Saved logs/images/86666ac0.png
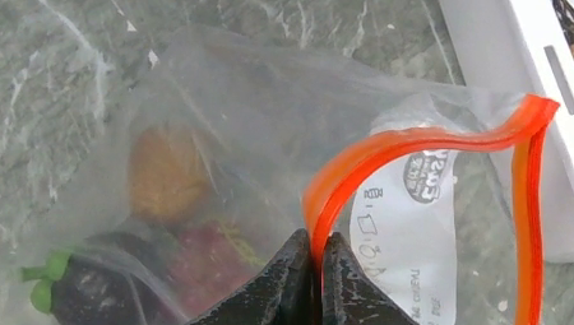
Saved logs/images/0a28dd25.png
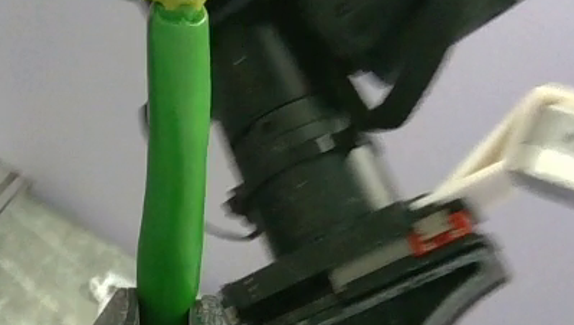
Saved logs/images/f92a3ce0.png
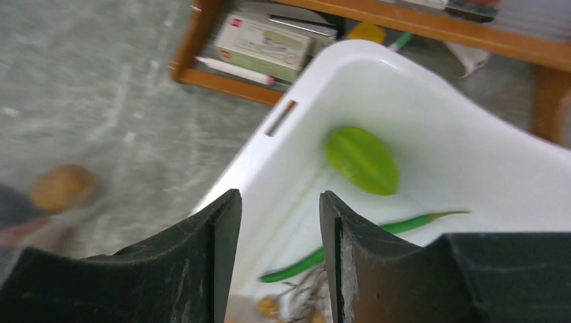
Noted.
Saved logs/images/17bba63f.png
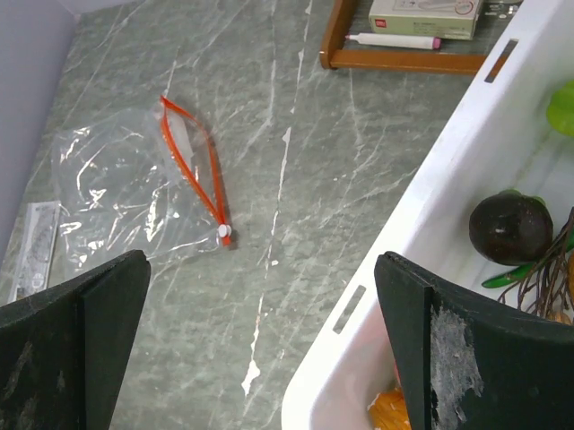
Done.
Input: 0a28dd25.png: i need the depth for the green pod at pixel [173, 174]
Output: 122 millimeters.
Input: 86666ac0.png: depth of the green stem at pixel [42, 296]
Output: 350 millimeters.
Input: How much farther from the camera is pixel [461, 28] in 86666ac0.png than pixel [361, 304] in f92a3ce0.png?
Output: 330 millimeters.
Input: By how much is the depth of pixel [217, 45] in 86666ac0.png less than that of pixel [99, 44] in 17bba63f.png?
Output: 297 millimeters.
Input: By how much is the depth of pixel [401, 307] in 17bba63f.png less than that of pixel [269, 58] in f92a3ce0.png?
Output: 240 millimeters.
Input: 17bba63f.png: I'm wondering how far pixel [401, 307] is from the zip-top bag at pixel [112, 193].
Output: 566 millimeters.
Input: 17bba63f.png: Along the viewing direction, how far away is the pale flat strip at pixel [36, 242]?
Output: 625 millimeters.
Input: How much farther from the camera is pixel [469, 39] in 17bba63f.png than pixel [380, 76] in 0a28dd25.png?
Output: 172 millimeters.
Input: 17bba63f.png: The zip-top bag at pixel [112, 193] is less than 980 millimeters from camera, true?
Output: Yes.
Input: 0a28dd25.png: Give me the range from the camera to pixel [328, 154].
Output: 244 millimeters.
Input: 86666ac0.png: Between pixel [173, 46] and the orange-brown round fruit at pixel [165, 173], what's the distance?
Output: 96 millimeters.
